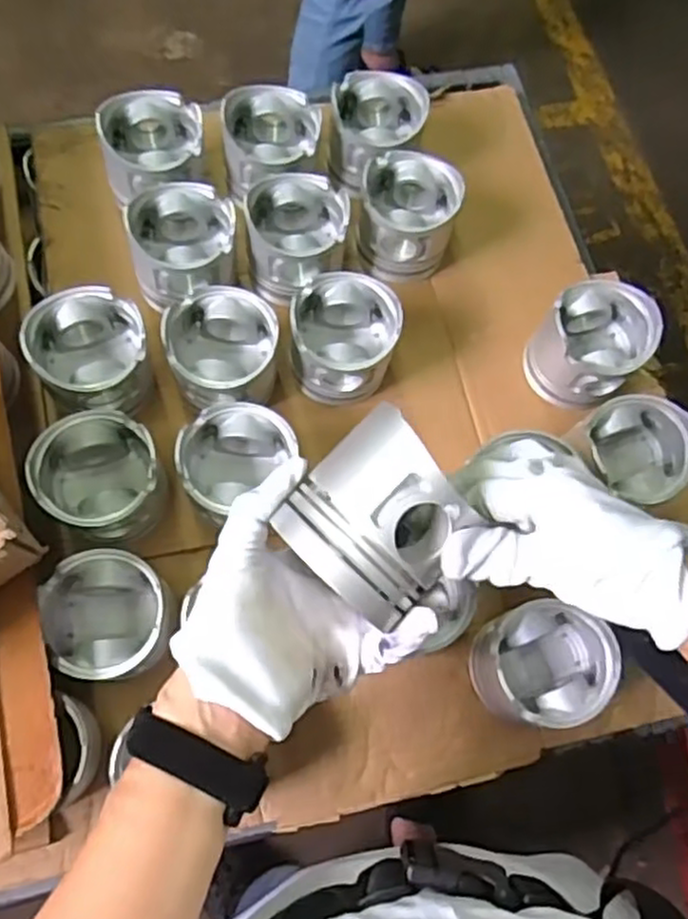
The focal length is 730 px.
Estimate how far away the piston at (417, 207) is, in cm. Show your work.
Endpoints: (405, 150), (405, 281)
Actual size ≈ 12.7 cm
Size in the image = 281 - 150 = 131 px
Distance from the camera = focal length * actual size / size in the image = 730 * 12.7 / 131 = 70.8 cm
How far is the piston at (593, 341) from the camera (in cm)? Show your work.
Endpoints: (631, 285), (551, 404)
Actual size ≈ 13.1 cm
Size in the image = sqrt((631 - 551)^2 + (404 - 285)^2) = 143 px
Distance from the camera = focal length * actual size / size in the image = 730 * 13.1 / 143 = 66.9 cm
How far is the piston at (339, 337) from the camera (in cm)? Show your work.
Endpoints: (343, 271), (343, 403)
Actual size ≈ 11.7 cm
Size in the image = 403 - 271 = 132 px
Distance from the camera = focal length * actual size / size in the image = 730 * 11.7 / 132 = 64.7 cm
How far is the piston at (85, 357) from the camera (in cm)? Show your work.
Endpoints: (20, 349), (148, 349)
Actual size ≈ 10.7 cm
Size in the image = 148 - 20 = 128 px
Distance from the camera = focal length * actual size / size in the image = 730 * 10.7 / 128 = 61.0 cm
